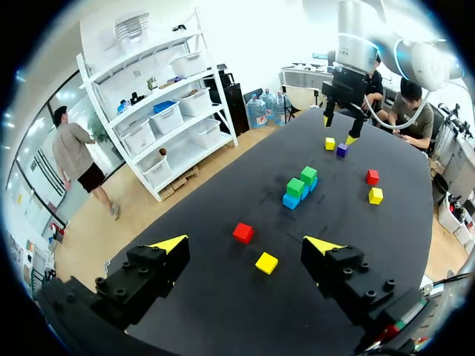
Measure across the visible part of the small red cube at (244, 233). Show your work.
True span ≈ 3.7 cm
Edges: (235, 229), (251, 237)
Span in pixels = √((251 - 235)² + (237 - 229)²) = 18 px
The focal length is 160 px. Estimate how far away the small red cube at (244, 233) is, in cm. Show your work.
Depth = focal length · true span / span in pixels = 160 · 3.7 / 18 = 32.9 cm
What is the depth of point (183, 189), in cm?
155.6
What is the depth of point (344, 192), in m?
0.347
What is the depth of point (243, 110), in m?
1.868
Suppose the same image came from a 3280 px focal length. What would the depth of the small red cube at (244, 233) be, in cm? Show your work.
Depth = focal length · true span / span in pixels = 3280 · 3.7 / 18 = 674.2 cm
